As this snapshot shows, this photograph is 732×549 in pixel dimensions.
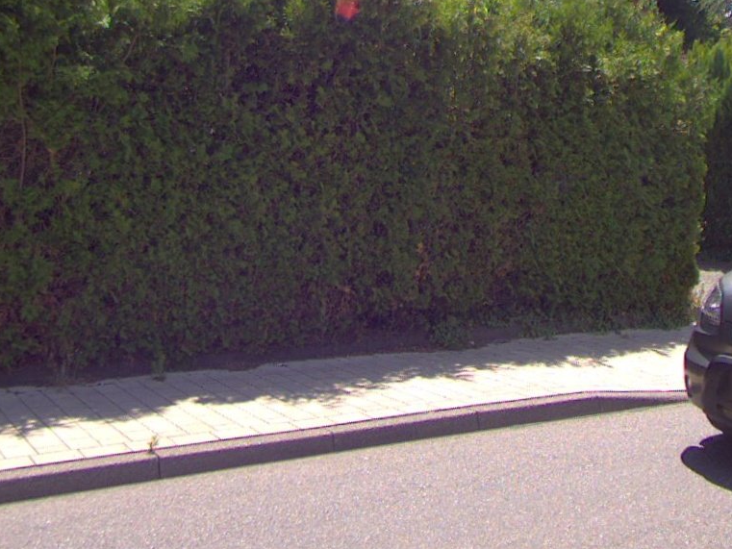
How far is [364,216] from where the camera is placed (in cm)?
751

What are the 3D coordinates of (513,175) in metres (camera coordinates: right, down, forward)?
(1.26, -0.83, 8.23)

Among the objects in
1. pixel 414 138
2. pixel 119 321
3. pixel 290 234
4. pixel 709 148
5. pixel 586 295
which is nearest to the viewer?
pixel 119 321

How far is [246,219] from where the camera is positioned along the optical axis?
685 cm

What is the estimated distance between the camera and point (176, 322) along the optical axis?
6613mm

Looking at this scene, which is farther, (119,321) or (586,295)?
(586,295)

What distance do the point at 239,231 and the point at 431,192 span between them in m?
1.76

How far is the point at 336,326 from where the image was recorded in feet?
24.5

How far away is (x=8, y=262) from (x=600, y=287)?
17.5 ft

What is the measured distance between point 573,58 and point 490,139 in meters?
1.25

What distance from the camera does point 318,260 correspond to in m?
7.15

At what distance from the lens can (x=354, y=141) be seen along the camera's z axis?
731 centimetres

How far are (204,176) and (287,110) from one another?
2.73 ft

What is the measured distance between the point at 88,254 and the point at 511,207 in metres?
3.74

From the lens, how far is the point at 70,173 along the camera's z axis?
6.02 meters

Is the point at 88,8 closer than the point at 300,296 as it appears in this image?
Yes

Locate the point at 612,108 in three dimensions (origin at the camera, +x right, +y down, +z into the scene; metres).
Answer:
(2.25, -1.48, 8.73)

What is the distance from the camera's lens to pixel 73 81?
5948mm

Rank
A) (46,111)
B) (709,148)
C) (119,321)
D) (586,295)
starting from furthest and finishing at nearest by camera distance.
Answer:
(709,148) → (586,295) → (119,321) → (46,111)

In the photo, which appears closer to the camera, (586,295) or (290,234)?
(290,234)

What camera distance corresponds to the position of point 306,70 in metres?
6.97

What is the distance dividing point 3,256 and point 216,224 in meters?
1.48

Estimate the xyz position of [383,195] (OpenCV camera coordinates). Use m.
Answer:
(0.13, -0.60, 7.48)
